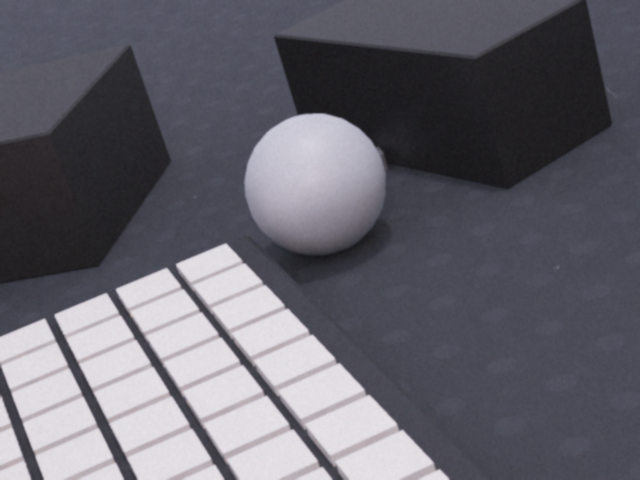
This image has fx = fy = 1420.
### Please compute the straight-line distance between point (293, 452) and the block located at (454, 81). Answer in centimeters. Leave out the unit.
17

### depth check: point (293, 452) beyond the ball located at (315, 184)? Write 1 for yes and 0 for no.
0

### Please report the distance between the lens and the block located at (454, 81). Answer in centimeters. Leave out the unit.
44

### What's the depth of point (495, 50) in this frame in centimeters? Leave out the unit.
43

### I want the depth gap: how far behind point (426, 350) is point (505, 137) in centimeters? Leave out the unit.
7

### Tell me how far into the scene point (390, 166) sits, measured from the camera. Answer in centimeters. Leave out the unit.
49

